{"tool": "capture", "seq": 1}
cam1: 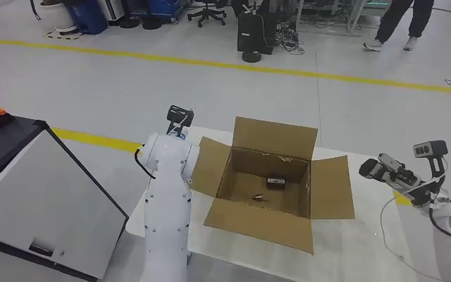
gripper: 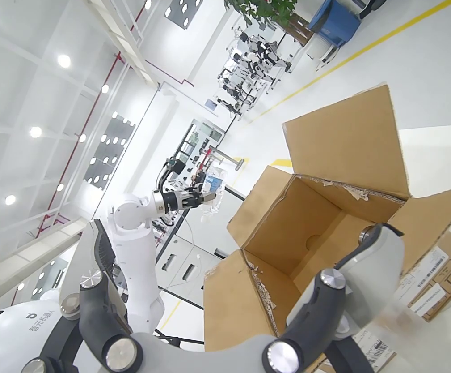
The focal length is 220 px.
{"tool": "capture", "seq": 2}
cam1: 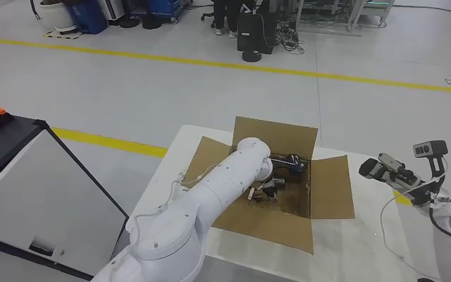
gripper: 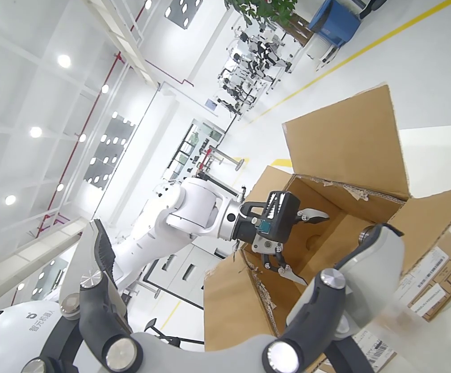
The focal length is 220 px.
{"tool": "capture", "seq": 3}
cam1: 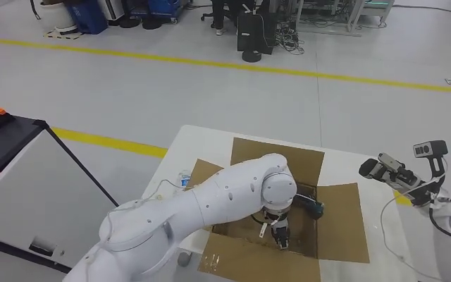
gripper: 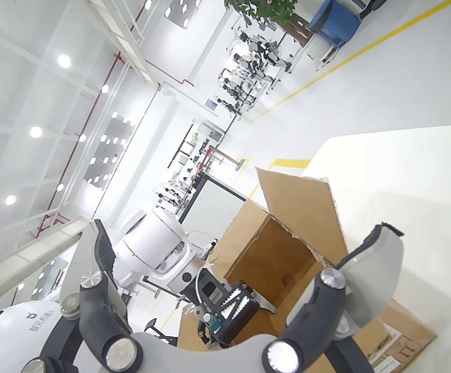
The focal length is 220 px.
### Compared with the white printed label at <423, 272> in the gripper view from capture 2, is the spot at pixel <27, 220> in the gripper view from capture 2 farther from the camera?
yes

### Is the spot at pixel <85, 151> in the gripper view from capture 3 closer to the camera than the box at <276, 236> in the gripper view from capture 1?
no

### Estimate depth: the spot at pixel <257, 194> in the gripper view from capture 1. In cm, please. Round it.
60

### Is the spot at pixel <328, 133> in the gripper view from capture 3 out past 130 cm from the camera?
yes

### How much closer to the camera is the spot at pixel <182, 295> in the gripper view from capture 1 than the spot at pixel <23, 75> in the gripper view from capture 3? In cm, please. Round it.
152

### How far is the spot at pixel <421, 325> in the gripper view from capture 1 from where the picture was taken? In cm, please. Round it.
29

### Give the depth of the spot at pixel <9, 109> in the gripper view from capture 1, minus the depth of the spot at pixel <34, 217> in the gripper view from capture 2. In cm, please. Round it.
-132

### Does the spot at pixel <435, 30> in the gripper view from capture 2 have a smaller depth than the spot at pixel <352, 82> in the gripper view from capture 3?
yes

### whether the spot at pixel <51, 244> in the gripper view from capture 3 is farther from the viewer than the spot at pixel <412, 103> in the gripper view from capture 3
yes

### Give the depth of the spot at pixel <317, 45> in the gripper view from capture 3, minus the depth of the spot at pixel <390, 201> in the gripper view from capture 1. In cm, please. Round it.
291

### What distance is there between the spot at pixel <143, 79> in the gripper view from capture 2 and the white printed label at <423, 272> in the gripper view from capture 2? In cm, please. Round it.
539

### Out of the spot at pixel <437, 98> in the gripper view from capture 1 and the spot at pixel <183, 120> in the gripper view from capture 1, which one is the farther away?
spot at pixel <183, 120> in the gripper view from capture 1

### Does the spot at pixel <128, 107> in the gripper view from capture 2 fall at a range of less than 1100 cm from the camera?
yes

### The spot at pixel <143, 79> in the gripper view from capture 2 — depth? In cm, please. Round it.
463

